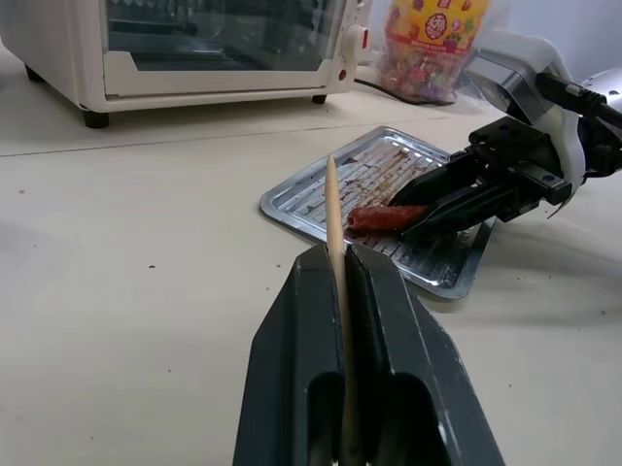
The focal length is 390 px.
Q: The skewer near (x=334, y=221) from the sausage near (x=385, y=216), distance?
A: 14.3 centimeters
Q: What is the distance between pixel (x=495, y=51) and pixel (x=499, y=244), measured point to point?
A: 13.4 centimeters
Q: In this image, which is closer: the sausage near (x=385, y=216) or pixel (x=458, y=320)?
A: pixel (x=458, y=320)
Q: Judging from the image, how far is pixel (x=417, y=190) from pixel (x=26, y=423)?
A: 24.4 centimeters
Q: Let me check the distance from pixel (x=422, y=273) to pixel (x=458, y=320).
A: 3.6 centimeters
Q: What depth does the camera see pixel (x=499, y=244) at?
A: 28.2 centimeters
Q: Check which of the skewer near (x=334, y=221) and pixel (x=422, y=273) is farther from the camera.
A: pixel (x=422, y=273)
